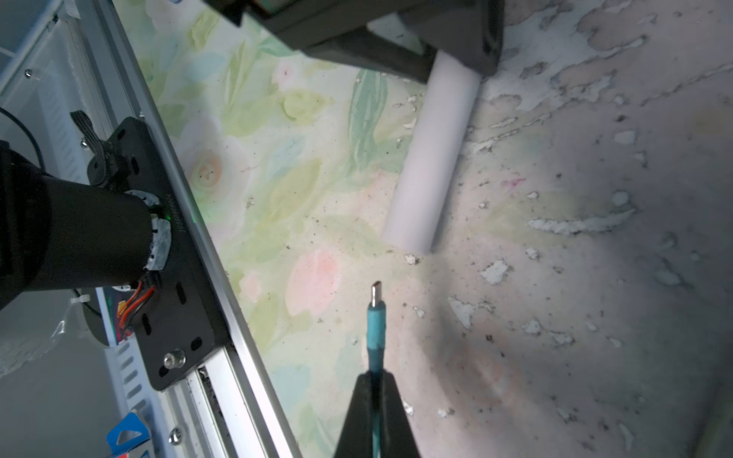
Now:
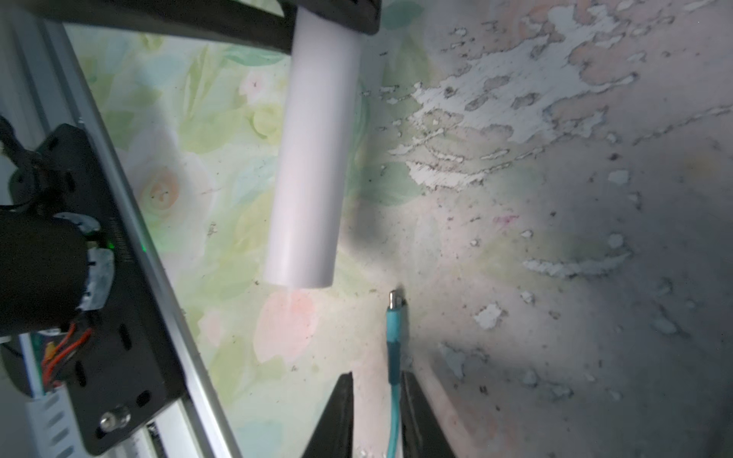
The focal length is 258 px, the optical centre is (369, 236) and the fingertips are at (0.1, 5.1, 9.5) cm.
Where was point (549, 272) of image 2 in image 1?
[553, 230]
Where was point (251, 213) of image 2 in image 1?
[282, 187]
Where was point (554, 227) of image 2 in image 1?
[559, 188]
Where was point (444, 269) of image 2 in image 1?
[454, 230]
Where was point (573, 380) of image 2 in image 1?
[575, 329]
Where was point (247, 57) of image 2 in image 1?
[278, 48]
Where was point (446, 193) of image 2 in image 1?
[457, 160]
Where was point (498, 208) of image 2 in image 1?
[505, 173]
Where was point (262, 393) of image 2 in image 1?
[293, 342]
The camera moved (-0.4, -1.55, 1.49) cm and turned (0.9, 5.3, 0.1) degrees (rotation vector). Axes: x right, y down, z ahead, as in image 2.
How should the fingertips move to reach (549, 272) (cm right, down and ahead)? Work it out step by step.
Same point in image 1: (553, 230)
Lens distortion: small
Corrected for the turn = (553, 230) rotated by (-0.9, -5.3, -0.1) degrees = (519, 234)
Parallax in y = 234 - 272 = -38 px
Pixels from centre = 234 - 236 = -2 px
Depth = (focal length * move down - pixels from centre * move ahead) / parallax = (258 * (-1.55) - (-2) * 1.49) / (-38) = (-399.9 - (-2.98)) / (-38) = -396.92 / (-38) = 10.4 cm
Right of the camera ≈ 7.2 cm
Down from the camera ≈ 1.3 cm
Offset = (right, down, depth) - fingertips = (7.2, 1.3, 10.4) - (0.1, 5.1, 9.5) = (7.1, -3.8, 0.9) cm
Between the fingers? no
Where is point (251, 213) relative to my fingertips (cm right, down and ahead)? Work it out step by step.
Same point in image 1: (282, 187)
Lens distortion: small
Corrected for the turn = (282, 187) rotated by (-0.9, -5.3, -0.1) degrees = (255, 190)
Parallax in y = 190 - 213 = -23 px
Pixels from centre = 190 - 236 = -46 px
Depth = (focal length * move down - pixels from centre * move ahead) / parallax = (258 * (-1.55) - (-46) * 1.49) / (-23) = (-399.9 - (-68.54)) / (-23) = -331.36 / (-23) = 14.4 cm
Right of the camera = (x - centre x) * depth / focal length = (251 - 369) * 14.4 / 258 = -6.6 cm
Down from the camera = (y - centre y) * depth / focal length = (213 - 236) * 14.4 / 258 = -1.3 cm
Offset = (right, down, depth) - fingertips = (-6.6, -1.3, 14.4) - (0.1, 5.1, 9.5) = (-6.7, -6.4, 4.9) cm
Between the fingers? no
